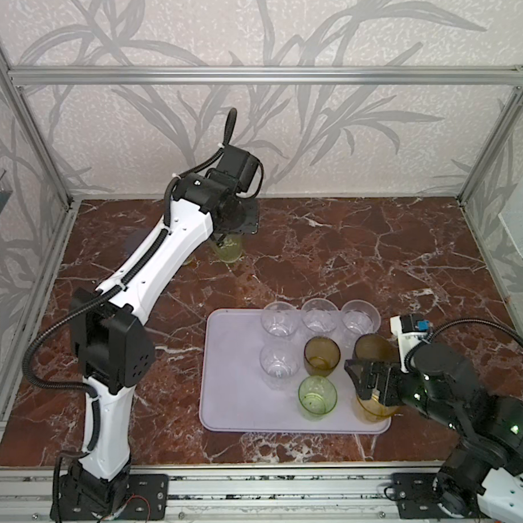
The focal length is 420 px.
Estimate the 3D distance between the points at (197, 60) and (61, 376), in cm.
76.1
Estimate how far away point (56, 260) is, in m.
1.13
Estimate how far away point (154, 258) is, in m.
0.55
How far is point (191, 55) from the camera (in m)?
0.95
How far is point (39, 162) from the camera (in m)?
1.14
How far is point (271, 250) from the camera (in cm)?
112.7
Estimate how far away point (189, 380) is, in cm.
89.3
